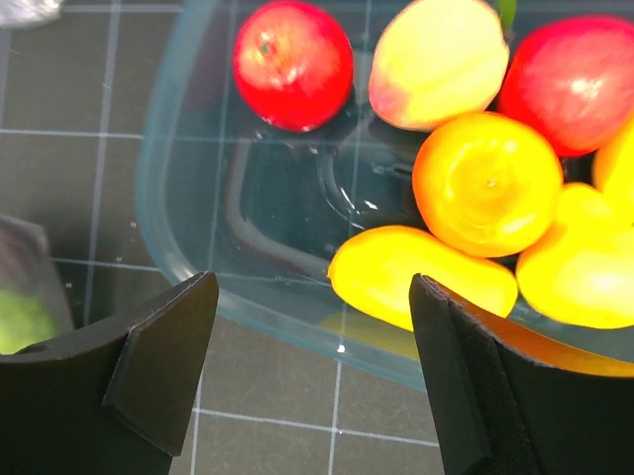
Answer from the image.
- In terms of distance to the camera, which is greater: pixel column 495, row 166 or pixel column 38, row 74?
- Pixel column 38, row 74 lies farther out.
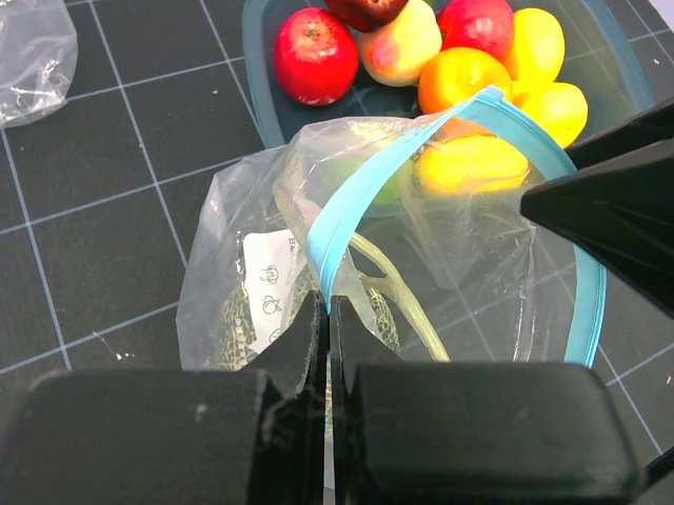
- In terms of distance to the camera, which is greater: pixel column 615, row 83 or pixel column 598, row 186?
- Pixel column 615, row 83 lies farther out.
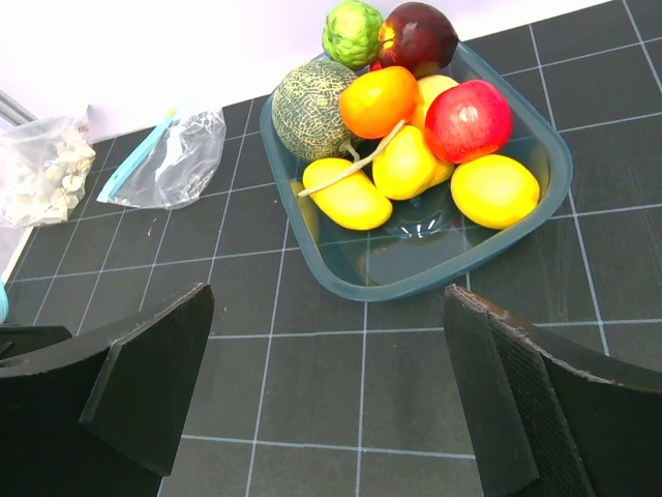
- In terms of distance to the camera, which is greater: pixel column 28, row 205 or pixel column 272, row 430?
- Pixel column 28, row 205 lies farther out.
